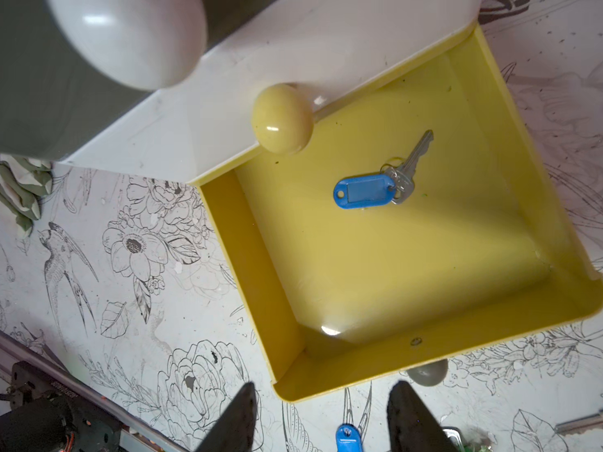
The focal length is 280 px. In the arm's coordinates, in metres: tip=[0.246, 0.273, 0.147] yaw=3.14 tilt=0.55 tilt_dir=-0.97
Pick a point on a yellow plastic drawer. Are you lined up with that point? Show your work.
Yellow plastic drawer: pixel (373, 291)
Spot straight below the gripper: (381, 305)
Offset right in the image ≈ -0.006 m
Offset up in the image ≈ 0.010 m
Image right, in the arm's axes = (cos(yaw), sin(yaw)) = (cos(3.14), sin(3.14)) = (-1.000, 0.002)
Image up, in the arm's axes = (-sin(yaw), cos(yaw)) = (-0.002, -1.000)
Move = offset right · image right + offset up · image up = -0.006 · (-1.000, 0.002) + 0.010 · (-0.002, -1.000) = (0.006, -0.010) m
Target = tip + move = (0.246, 0.273) + (0.006, -0.010) = (0.252, 0.263) m
Distance to move = √(0.006² + (-0.010)²) = 0.012 m
Lined up (within 0.02 m)? 0.012 < 0.02, so yes
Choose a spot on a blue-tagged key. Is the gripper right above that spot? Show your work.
Blue-tagged key: pixel (371, 190)
Spot straight below the gripper: (381, 305)
Offset right in the image ≈ -0.008 m
Offset up in the image ≈ 0.085 m
Image right, in the arm's axes = (cos(yaw), sin(yaw)) = (cos(3.14), sin(3.14)) = (-1.000, 0.002)
Image up, in the arm's axes = (-sin(yaw), cos(yaw)) = (-0.002, -1.000)
Move = offset right · image right + offset up · image up = -0.008 · (-1.000, 0.002) + 0.085 · (-0.002, -1.000) = (0.008, -0.085) m
Target = tip + move = (0.246, 0.273) + (0.008, -0.085) = (0.254, 0.188) m
Distance to move = √(0.008² + (-0.085)²) = 0.085 m
Lined up (within 0.02 m)? 0.085 ≥ 0.02, so no
